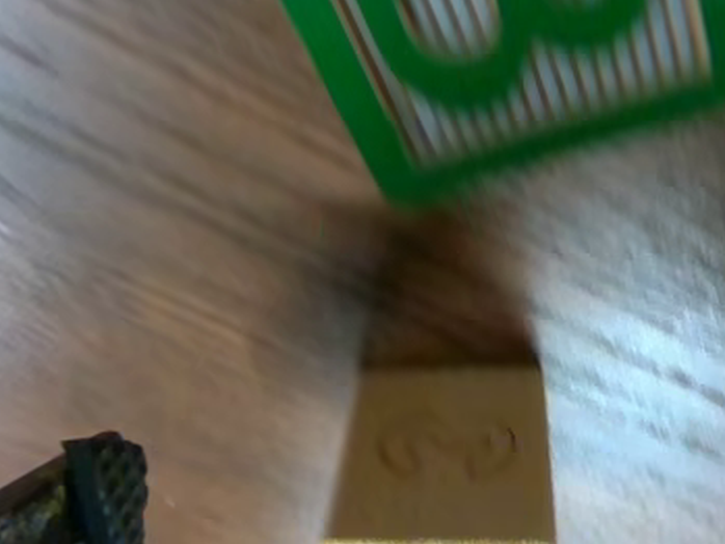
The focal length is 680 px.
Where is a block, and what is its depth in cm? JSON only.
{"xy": [441, 528], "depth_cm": 8.2}
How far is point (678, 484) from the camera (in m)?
0.119
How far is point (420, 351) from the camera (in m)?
0.104
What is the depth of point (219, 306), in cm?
10.0
